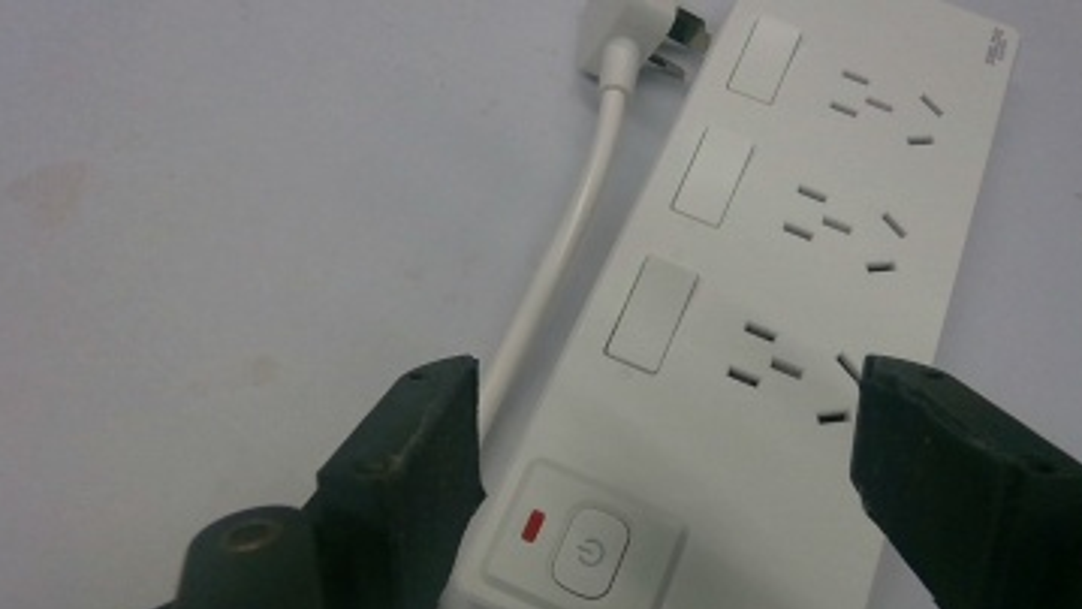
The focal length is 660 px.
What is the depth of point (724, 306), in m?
0.16
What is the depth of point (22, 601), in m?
0.15
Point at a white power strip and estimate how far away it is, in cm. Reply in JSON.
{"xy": [673, 544], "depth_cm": 14.3}
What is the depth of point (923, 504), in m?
0.08
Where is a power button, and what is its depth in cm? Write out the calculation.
Pixel: (592, 550)
Edges: (575, 591), (607, 513)
Span in the image = √((607 - 575)² + (591 - 513)²) = 84 px
Actual span ≈ 1.8 cm
Depth = focal length × actual span / span in the image = 660 × 1.8 / 84 = 14.1 cm
